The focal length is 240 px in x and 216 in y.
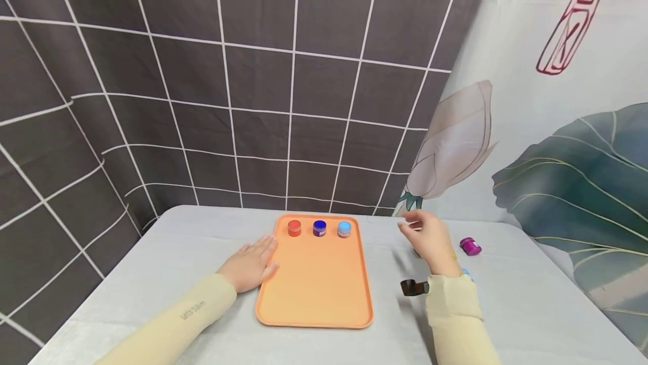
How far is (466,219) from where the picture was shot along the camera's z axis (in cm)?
67.8

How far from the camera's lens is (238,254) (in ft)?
1.643

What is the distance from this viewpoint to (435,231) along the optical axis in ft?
1.364

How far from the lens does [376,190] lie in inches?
24.38

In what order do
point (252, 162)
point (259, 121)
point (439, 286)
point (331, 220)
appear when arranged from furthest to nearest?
point (331, 220)
point (252, 162)
point (259, 121)
point (439, 286)

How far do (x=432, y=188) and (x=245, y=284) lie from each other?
498 mm

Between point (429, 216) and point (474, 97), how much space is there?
294 millimetres

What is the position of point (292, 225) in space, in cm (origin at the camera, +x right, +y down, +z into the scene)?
(-6.9, 12.1, 59.4)

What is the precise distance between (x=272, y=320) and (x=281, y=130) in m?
0.415

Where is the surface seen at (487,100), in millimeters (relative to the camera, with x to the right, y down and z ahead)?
(351, -191, 500)

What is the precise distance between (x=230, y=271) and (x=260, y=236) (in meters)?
0.128

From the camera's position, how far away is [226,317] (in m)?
0.417

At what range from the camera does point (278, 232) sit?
59.0cm

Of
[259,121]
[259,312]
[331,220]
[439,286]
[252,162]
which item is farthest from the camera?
[331,220]

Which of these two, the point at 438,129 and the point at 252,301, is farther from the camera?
the point at 438,129

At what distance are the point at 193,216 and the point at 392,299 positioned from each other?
0.529m

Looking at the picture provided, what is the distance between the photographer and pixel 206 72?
453mm

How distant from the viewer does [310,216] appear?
25.79 inches

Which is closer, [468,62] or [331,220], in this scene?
[468,62]

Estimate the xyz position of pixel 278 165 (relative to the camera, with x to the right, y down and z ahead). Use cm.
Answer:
(-10.4, -4.8, 58.8)

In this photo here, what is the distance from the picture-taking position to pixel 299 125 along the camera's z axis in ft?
1.735

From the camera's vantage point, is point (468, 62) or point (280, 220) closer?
point (468, 62)

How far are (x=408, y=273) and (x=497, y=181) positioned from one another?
1.160 feet
